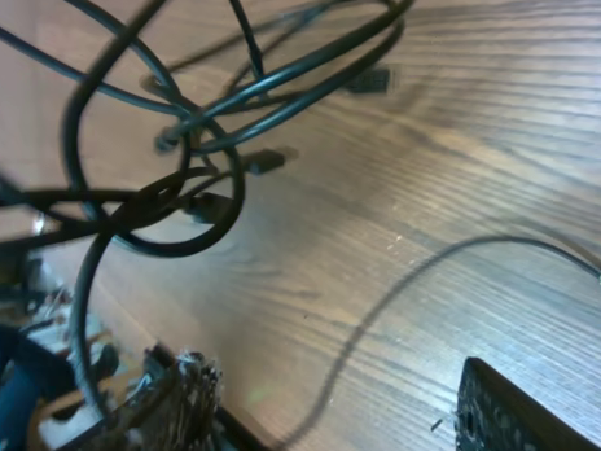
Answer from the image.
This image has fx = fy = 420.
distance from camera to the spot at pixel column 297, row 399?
41.2 centimetres

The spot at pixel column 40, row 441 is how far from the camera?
176.2 centimetres

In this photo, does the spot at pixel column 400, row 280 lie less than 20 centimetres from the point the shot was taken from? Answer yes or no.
No

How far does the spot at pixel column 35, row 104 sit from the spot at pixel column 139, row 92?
34.8 centimetres

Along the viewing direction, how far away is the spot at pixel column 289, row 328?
40.3 centimetres

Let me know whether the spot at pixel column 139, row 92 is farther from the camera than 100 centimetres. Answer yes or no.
No

